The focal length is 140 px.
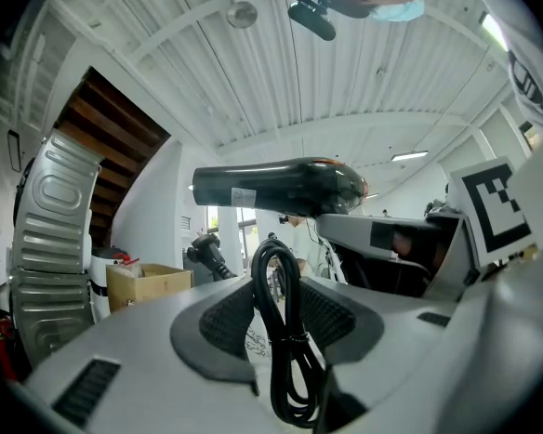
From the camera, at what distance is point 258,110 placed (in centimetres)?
151.2

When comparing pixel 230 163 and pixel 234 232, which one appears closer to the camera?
pixel 234 232

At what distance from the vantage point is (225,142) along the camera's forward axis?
199.8cm

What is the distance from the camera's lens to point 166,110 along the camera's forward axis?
1006 mm

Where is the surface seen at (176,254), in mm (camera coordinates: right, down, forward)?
(-941, 375, 1236)

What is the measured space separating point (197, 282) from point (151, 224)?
889mm

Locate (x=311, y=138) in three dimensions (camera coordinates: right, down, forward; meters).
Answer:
(0.669, -1.348, 2.141)

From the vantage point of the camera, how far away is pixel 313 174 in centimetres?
13.9

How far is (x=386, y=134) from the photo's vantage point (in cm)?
202.2

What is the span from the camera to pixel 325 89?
4.195 ft

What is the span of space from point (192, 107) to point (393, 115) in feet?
9.681

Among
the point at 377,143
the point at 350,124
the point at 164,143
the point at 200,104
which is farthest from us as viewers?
the point at 377,143

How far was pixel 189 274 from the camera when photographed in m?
1.088

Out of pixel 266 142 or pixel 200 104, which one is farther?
pixel 266 142

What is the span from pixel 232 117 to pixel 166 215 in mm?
1438

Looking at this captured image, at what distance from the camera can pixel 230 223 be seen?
210.1 cm

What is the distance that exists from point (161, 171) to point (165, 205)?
0.541 meters
